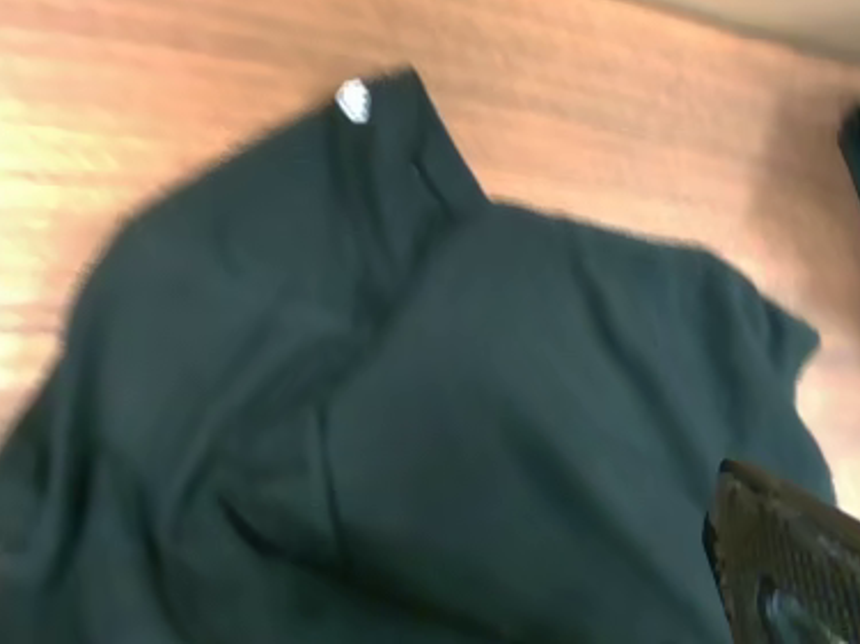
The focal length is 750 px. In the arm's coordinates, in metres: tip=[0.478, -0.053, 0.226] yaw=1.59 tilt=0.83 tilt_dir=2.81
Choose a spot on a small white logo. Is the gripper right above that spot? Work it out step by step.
Small white logo: at (356, 101)
Going straight down, the gripper lands at: (148, 477)
Error right in the picture ≈ 0.088 m
Error up in the picture ≈ 0.185 m
Picture right, in the arm's axes = (cos(yaw), sin(yaw)) = (cos(1.59), sin(1.59)) = (-0.019, 1.000)
Picture up, in the arm's axes = (-sin(yaw), cos(yaw)) = (-1.000, -0.019)
Move = error right * picture right + error up * picture up = 0.088 * (-0.019, 1.000) + 0.185 * (-1.000, -0.019) = (-0.187, 0.084) m
Goal = tip + move = (0.478, -0.053) + (-0.187, 0.084) = (0.291, 0.031) m
Length of the move = sqrt((-0.187)^2 + 0.084^2) = 0.205 m
Lined up (within 0.02 m)? 0.205 >= 0.02, so no
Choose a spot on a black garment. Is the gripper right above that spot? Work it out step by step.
Black garment: at (407, 393)
Going straight down, the gripper lands at: (148, 477)
Error right in the picture ≈ 0.116 m
Error up in the picture ≈ 0.040 m
Picture right, in the arm's axes = (cos(yaw), sin(yaw)) = (cos(1.59), sin(1.59)) = (-0.019, 1.000)
Picture up, in the arm's axes = (-sin(yaw), cos(yaw)) = (-1.000, -0.019)
Move = error right * picture right + error up * picture up = 0.116 * (-0.019, 1.000) + 0.040 * (-1.000, -0.019) = (-0.042, 0.115) m
Goal = tip + move = (0.478, -0.053) + (-0.042, 0.115) = (0.436, 0.062) m
Length of the move = sqrt((-0.042)^2 + 0.115^2) = 0.122 m
Lined up (within 0.02 m)? 0.122 >= 0.02, so no
